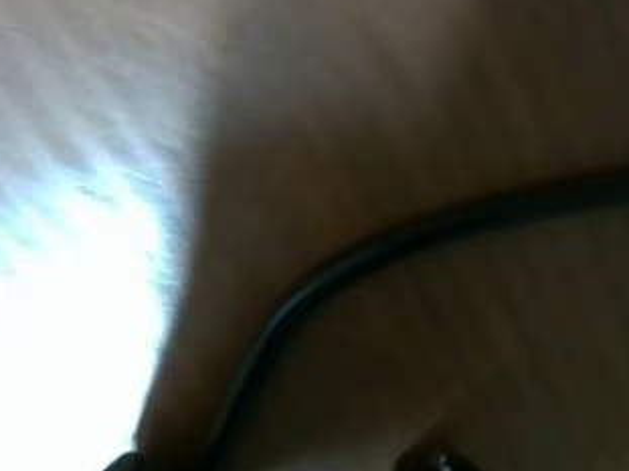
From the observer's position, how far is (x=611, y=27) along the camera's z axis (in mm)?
80

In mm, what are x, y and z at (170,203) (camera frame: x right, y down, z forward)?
(-19, -4, 85)

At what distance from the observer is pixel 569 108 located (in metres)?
0.082

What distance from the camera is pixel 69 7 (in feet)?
0.254

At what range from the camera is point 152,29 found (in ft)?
0.258

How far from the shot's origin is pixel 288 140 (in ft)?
0.271

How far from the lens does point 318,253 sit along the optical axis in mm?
87

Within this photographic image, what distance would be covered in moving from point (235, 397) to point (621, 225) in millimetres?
56

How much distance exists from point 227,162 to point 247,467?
4.4 centimetres

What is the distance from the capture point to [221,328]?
8.9 centimetres

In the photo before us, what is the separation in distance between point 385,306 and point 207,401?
0.028m

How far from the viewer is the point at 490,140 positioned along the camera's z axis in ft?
0.273

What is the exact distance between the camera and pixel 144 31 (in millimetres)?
79

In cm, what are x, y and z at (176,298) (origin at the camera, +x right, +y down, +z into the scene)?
(-1.9, 0.8, 8.8)

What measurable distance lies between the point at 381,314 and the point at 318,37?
0.120 feet

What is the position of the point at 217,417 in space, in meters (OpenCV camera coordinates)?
(-0.014, 0.026, 0.091)

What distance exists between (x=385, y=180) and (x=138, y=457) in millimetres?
51
